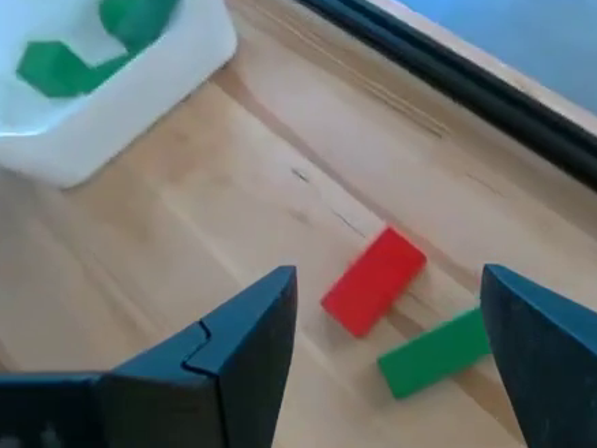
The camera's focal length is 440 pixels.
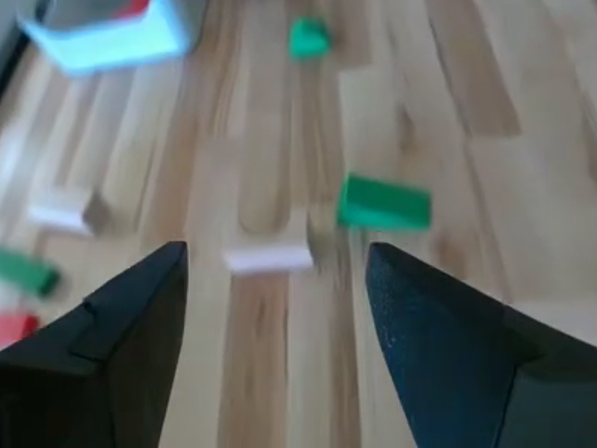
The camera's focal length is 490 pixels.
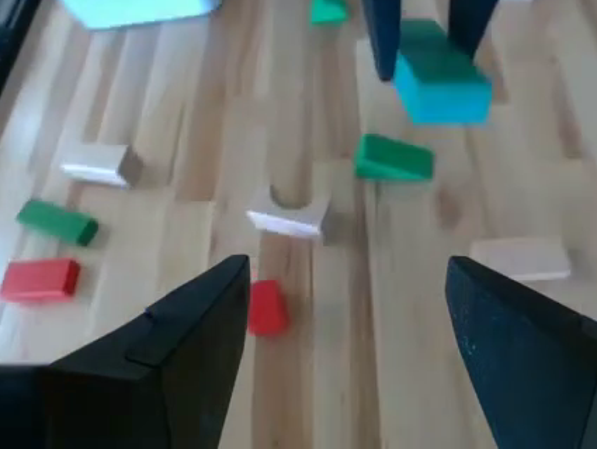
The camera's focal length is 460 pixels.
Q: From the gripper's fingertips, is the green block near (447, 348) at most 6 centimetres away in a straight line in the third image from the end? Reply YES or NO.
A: NO
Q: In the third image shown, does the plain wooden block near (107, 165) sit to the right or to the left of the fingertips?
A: left
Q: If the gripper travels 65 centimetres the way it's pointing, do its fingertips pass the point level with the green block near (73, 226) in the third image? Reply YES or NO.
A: YES
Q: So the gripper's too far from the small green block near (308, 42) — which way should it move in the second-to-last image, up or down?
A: up
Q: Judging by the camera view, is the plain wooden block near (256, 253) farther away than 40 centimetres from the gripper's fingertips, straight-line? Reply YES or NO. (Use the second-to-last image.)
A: NO
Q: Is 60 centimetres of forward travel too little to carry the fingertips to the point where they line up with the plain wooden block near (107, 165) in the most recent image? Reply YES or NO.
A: NO
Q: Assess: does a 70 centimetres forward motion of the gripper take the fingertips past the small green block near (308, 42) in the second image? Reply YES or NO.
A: YES
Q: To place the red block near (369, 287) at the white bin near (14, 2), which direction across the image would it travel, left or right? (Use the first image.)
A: left
